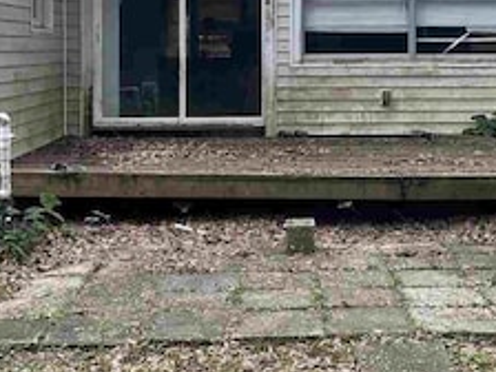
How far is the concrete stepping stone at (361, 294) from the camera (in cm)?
460.2
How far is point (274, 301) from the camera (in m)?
4.562
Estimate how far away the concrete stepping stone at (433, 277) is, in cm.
500.0
